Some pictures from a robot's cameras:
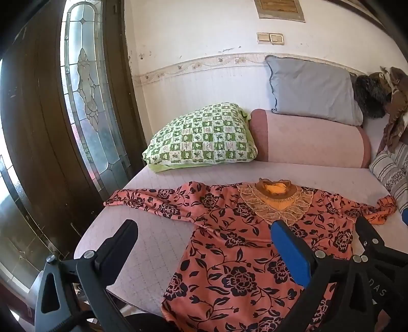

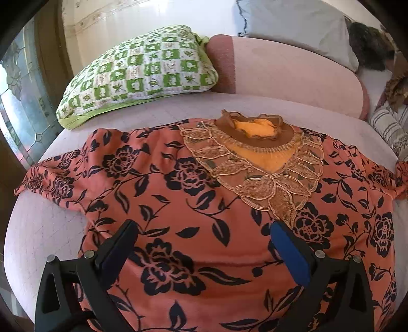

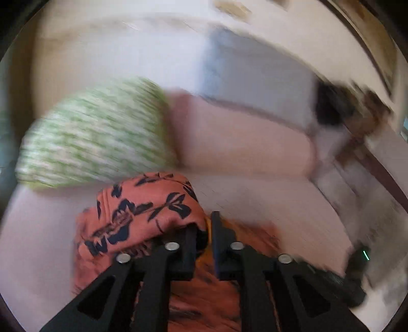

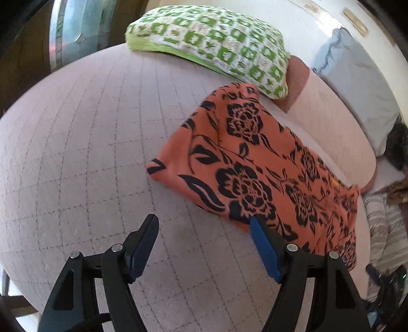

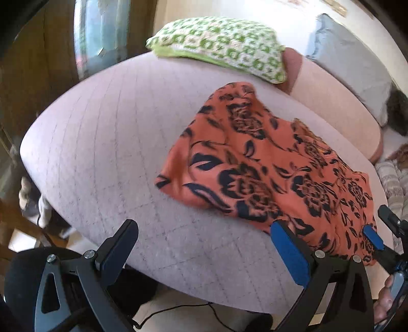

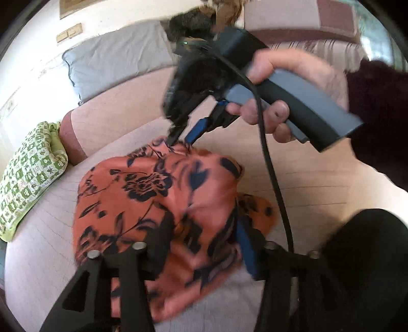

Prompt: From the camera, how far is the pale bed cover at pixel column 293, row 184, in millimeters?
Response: 237 millimeters

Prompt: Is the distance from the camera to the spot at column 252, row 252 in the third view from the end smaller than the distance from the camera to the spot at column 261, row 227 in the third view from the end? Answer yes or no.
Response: No

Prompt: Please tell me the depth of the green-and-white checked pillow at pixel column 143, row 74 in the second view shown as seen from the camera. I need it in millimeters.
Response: 319 millimeters

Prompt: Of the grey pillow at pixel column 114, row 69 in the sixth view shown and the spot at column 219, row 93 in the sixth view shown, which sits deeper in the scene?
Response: The grey pillow at pixel column 114, row 69 in the sixth view shown

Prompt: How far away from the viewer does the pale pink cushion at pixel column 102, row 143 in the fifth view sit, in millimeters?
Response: 202 millimeters

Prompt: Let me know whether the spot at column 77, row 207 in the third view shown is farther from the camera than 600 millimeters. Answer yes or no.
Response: No

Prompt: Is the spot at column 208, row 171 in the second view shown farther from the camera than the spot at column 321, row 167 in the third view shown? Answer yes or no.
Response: No

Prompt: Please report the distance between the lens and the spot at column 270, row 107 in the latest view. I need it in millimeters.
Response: 117 millimeters

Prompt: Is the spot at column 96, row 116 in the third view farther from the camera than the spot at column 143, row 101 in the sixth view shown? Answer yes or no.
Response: No

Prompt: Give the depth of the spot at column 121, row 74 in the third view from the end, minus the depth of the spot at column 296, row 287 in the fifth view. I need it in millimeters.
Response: 106 millimeters

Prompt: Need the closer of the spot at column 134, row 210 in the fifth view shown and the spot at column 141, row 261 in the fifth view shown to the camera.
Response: The spot at column 141, row 261 in the fifth view shown

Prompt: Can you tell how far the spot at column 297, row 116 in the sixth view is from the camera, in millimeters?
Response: 106 millimeters

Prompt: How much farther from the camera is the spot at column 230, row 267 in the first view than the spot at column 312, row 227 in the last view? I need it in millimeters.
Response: 125 millimeters

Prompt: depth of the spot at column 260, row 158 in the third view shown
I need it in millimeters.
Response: 602 millimeters

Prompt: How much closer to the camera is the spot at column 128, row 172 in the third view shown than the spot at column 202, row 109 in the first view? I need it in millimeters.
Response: 410 millimeters

